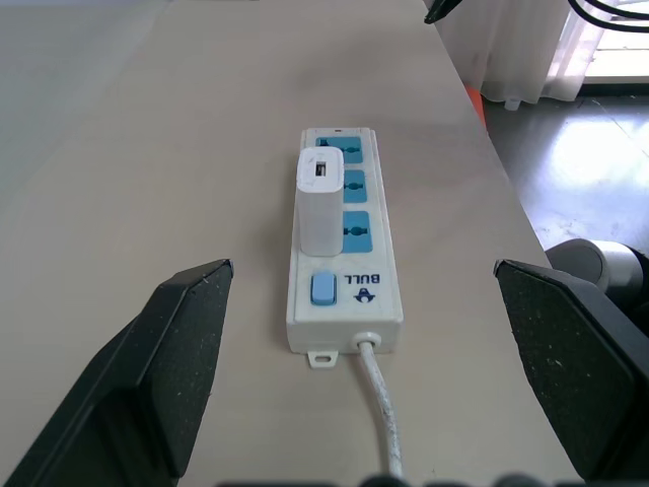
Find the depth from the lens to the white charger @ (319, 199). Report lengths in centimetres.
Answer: I'd say 19.0 centimetres.
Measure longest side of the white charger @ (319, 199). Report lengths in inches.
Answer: Estimated 2.3 inches.
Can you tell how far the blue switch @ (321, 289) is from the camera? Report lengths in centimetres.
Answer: Around 20.0 centimetres.
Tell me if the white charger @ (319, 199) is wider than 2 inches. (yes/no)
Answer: no
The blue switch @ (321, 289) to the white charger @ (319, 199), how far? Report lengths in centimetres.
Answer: I get 4.5 centimetres.
